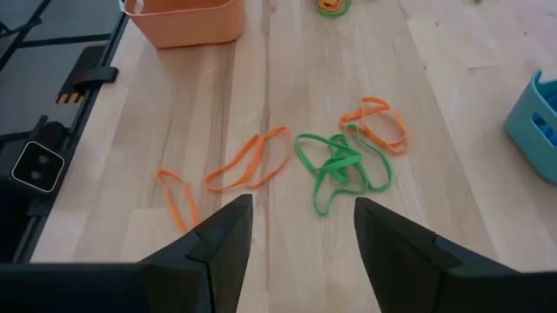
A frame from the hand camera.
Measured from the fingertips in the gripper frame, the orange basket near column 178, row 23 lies 14 centimetres to the left, 9 centimetres up and 30 centimetres forward.
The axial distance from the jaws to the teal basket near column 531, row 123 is 14 centimetres.
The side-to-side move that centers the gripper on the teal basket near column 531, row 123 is 21 centimetres to the right.
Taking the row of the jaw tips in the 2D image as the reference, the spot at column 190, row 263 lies below it.
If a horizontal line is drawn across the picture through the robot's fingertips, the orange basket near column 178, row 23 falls above it.
